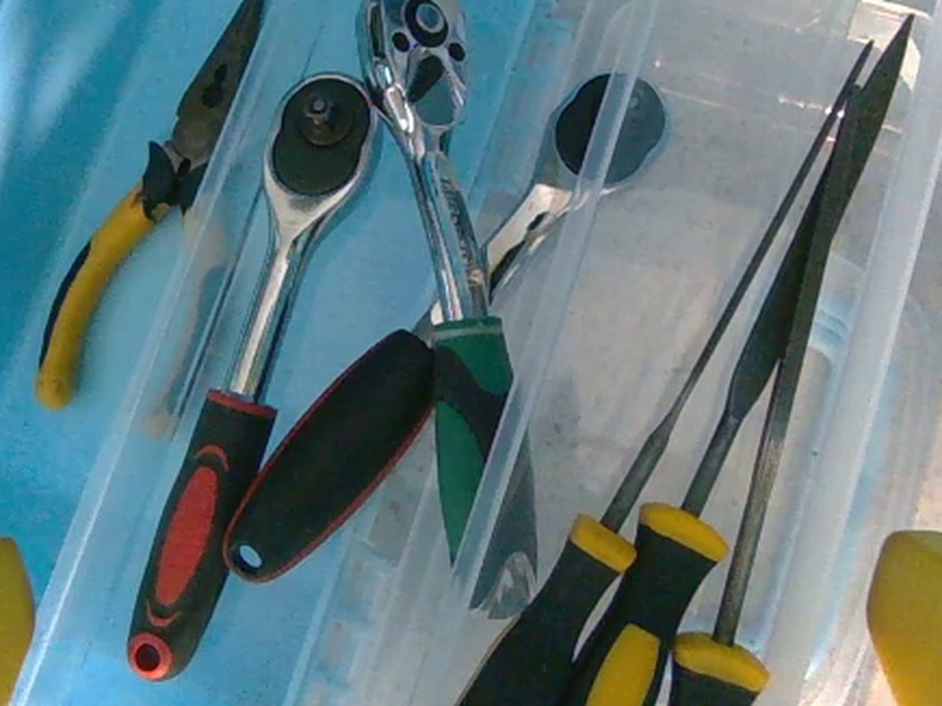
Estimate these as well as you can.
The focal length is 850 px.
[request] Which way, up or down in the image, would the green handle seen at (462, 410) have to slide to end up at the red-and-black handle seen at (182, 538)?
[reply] down
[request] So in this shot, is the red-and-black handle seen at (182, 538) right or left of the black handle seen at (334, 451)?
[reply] left
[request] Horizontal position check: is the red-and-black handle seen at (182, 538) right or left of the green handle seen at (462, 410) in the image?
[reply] left
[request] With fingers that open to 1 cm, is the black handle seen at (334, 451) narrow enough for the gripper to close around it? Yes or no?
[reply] No
